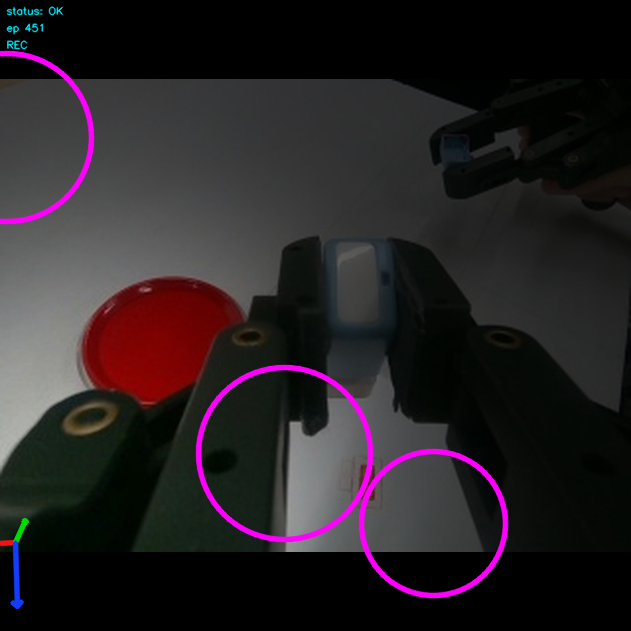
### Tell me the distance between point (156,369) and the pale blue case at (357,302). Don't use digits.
thirteen centimetres

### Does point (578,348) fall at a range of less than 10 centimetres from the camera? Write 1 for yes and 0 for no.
0

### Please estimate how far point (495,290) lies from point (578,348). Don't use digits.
six centimetres

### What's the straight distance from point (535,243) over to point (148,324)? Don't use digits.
twenty-seven centimetres

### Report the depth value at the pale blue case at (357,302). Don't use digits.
ten centimetres

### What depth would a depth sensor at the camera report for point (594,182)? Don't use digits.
twenty-five centimetres

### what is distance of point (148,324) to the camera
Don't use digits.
twenty-one centimetres

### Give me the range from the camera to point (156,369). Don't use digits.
twenty centimetres

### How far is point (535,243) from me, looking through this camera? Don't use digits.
thirty-one centimetres

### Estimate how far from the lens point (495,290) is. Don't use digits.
twenty-eight centimetres

